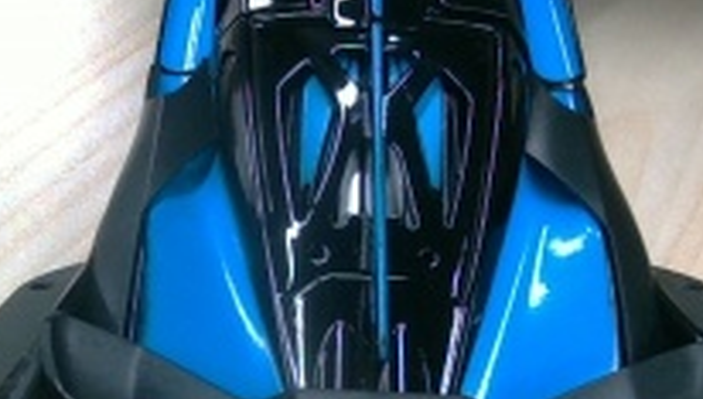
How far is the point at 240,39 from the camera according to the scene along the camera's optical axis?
0.090m

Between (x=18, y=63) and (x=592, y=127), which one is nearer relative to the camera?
(x=592, y=127)

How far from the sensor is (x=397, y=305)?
0.075 metres

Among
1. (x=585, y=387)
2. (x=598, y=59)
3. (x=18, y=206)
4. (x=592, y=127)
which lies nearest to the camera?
(x=585, y=387)

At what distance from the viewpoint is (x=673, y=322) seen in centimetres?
8.1

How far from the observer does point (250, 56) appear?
0.088 meters

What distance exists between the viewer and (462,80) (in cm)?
8.8

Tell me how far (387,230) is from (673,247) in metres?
0.068

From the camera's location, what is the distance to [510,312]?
76mm

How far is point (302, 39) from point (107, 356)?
43 mm

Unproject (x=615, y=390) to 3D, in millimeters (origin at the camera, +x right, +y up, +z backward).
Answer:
(24, -17, -68)

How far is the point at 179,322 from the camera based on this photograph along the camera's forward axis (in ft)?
0.236

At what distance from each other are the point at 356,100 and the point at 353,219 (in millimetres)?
14

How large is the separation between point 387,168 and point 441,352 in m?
0.021

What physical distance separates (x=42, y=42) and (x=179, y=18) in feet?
0.172

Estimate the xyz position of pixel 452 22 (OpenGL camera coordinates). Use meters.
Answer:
(0.012, 0.021, -0.091)

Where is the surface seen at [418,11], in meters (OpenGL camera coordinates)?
(0.008, 0.022, -0.091)

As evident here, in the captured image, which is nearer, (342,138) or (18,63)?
(342,138)

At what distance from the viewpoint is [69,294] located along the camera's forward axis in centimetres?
7.5

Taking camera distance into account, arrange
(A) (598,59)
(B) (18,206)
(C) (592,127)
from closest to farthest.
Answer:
(C) (592,127) < (B) (18,206) < (A) (598,59)

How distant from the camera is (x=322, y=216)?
0.261 ft

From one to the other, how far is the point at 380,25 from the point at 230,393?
46 millimetres

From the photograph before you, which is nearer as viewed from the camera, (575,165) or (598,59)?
(575,165)
